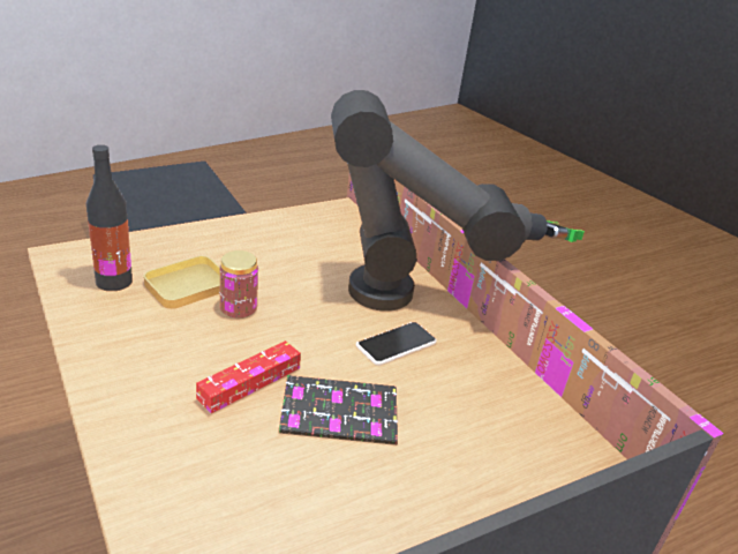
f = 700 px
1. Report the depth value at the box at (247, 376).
1.20 m
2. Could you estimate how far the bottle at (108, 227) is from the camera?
1.35 m
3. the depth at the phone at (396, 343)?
1.38 m
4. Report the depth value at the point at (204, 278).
1.50 m
